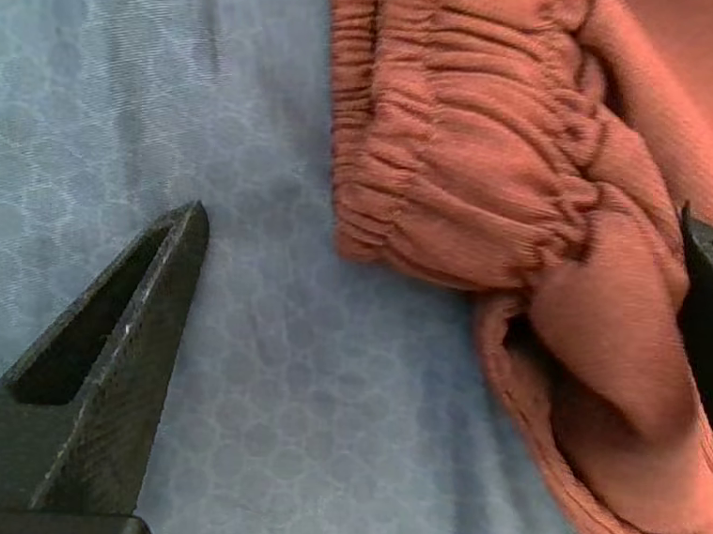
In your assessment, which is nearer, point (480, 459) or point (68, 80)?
point (68, 80)

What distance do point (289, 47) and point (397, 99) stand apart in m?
0.03

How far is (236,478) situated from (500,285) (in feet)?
0.21

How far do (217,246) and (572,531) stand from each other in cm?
11.2

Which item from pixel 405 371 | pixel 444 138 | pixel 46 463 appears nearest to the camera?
pixel 46 463

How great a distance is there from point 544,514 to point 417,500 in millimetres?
35

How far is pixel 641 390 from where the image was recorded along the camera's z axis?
107 millimetres

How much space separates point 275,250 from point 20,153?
0.05 metres

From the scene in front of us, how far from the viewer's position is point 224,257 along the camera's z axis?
0.405 ft

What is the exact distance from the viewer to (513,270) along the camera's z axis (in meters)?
0.11

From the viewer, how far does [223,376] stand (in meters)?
0.12

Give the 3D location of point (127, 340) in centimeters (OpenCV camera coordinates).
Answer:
(-3.1, 1.0, 8.5)

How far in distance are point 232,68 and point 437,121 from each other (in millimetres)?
43

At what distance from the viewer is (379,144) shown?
103mm

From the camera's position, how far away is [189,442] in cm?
12.1

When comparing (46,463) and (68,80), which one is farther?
(68,80)

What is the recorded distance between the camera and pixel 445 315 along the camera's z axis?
140 mm

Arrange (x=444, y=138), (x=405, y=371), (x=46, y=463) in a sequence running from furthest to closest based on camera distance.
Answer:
(x=405, y=371), (x=444, y=138), (x=46, y=463)

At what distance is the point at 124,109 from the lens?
0.11 metres

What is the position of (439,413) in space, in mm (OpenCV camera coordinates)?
(19, 34, 141)

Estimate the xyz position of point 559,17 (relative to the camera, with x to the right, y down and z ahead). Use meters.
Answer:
(0.038, -0.047, 0.111)

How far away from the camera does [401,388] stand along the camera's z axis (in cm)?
13.8

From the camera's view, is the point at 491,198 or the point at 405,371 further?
the point at 405,371
